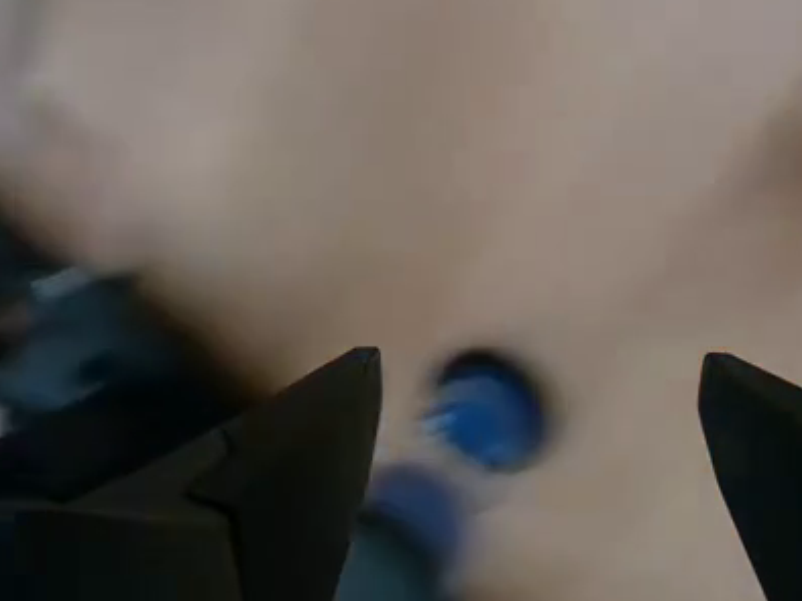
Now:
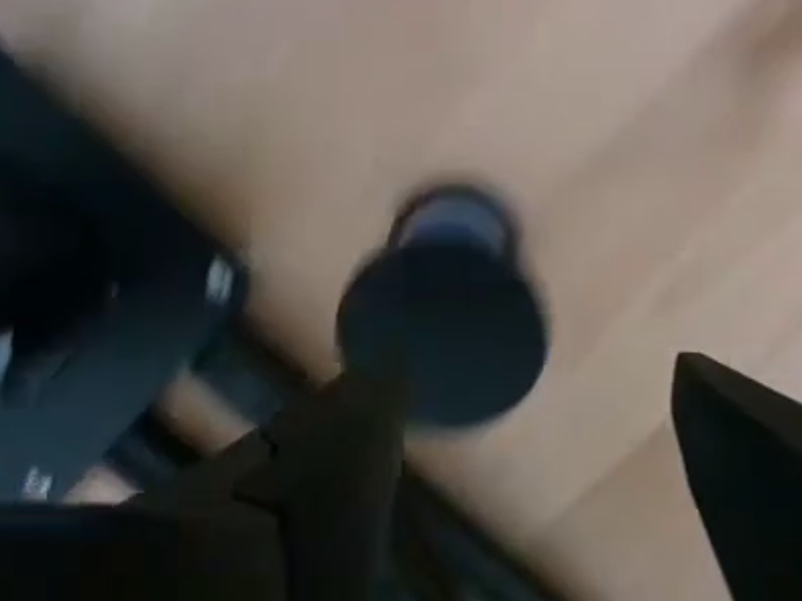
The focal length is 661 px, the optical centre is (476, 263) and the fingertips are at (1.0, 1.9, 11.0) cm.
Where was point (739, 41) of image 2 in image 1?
[781, 145]
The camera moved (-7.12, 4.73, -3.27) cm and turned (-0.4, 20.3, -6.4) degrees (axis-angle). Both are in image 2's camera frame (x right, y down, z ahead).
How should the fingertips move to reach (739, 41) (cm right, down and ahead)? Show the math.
Same point in image 1: (781, 145)
Lens distortion: small
Corrected for the turn = (781, 145) rotated by (0.4, -20.3, 6.4) degrees = (538, 170)
Shift in x = 538 − 739 = -201 px
Pixels from centre = 538 − 476 = 62 px
Depth = (focal length × move right − pixels from centre × move ahead) / shift = (661 × (-7.12) − 62 × (-3.27)) / (-201) = (-4706.32 − (-202.74)) / (-201) = -4503.58 / (-201) = 22.4 cm
Right of the camera = (x − centre x) × depth / focal length = (739 − 476) × 22.4 / 661 = 8.9 cm
Down from the camera = (y − centre y) × depth / focal length = (41 − 263) × 22.4 / 661 = -7.5 cm
Offset = (right, down, depth) − fingertips = (8.9, -7.5, 22.4) − (1.0, 1.9, 11.0) = (7.9, -9.4, 11.4) cm
Between the fingers? no
